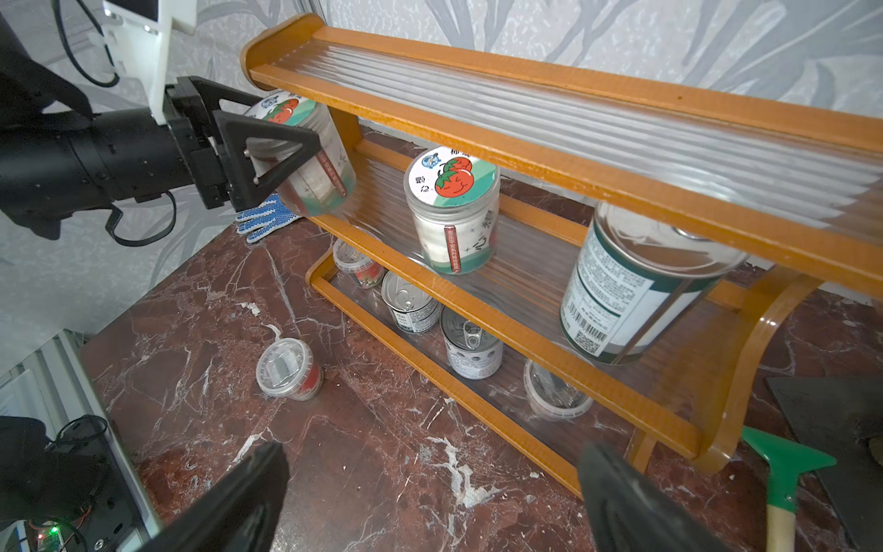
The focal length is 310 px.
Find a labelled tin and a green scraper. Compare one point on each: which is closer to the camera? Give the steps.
Labelled tin: at (415, 309), depth ≈ 39.0 cm
Green scraper: at (792, 458), depth ≈ 29.0 cm
Compare the depths: 29.0 < 39.0
Closer to the camera: green scraper
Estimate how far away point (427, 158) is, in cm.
28.3
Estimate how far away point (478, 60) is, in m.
0.26
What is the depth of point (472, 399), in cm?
37.7
